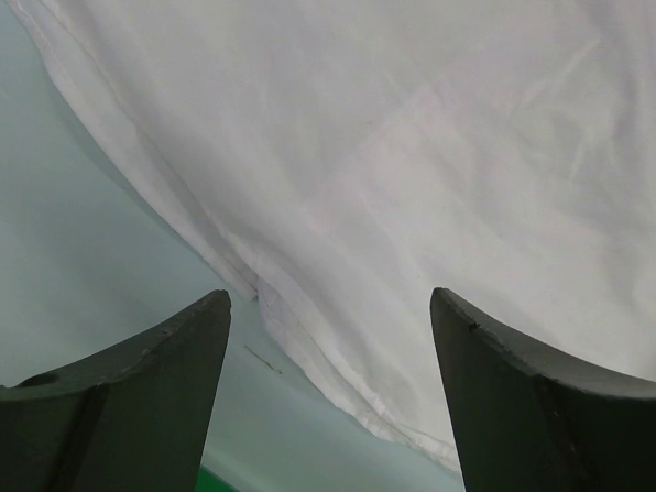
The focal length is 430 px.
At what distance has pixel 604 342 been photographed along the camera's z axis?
0.229 m

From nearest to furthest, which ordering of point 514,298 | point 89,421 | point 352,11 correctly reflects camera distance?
point 89,421
point 352,11
point 514,298

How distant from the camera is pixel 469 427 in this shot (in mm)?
109

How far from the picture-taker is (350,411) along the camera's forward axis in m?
0.241

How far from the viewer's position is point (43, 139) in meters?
0.206

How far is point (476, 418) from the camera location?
104 mm

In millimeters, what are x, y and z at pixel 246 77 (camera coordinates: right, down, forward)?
(-37, -77, 196)

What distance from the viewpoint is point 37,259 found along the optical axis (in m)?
0.221

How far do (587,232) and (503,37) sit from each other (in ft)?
0.339

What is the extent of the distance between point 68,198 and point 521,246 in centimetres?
22.7

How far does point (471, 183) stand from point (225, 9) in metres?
0.138

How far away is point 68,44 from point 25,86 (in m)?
0.030

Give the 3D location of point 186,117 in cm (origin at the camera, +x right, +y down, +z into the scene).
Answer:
(-6.6, -6.0, 20.0)

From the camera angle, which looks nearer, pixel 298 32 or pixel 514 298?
pixel 298 32

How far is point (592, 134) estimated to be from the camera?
0.201 m

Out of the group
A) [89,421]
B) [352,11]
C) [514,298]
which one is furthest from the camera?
[514,298]

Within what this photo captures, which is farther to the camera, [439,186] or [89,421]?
[439,186]

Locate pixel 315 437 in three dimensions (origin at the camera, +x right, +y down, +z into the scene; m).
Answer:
(-0.007, 0.111, 0.247)

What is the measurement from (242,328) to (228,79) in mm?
124

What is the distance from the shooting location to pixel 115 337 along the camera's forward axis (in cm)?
23.1

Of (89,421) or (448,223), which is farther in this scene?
(448,223)

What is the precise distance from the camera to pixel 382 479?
254 mm

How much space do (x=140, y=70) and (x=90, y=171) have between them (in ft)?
0.177
